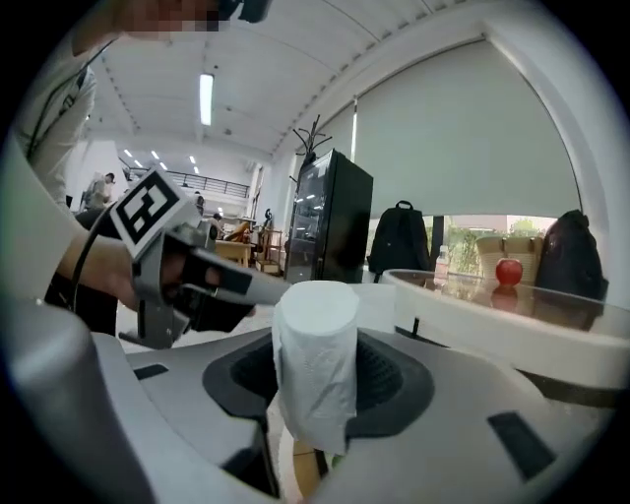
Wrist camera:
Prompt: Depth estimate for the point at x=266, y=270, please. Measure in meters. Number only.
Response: 2.133

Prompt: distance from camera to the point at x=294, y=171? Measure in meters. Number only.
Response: 2.827

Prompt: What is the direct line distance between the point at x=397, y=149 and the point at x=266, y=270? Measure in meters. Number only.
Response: 2.139

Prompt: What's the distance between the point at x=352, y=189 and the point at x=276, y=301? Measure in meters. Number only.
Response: 0.896

